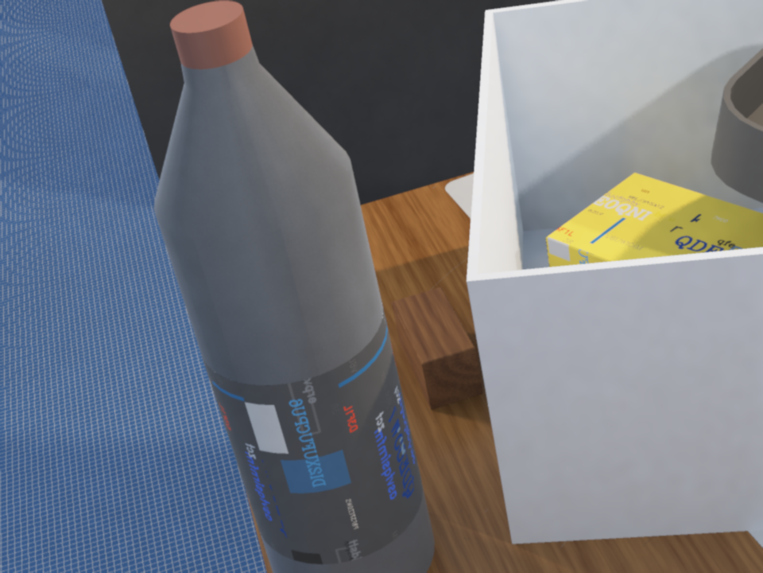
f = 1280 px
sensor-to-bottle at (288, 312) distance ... 545 millimetres
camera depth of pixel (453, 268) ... 893 millimetres
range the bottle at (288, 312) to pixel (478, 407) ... 251 millimetres
